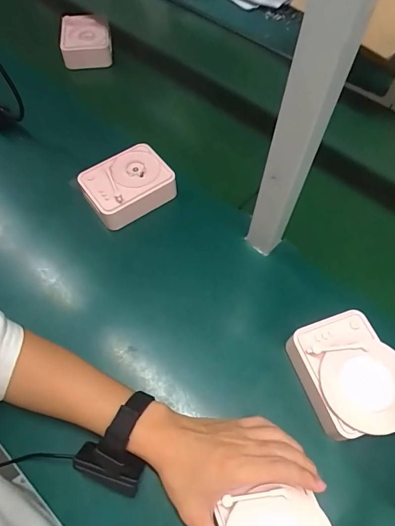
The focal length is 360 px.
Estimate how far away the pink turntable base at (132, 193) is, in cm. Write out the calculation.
Endpoints: (91, 206), (166, 164)
Real span ≈ 13.2 cm
Span in pixels = √((166 - 91)² + (206 - 164)²) = 86 px
Depth = focal length · real span / span in pixels = 360 · 13.2 / 86 = 55.3 cm
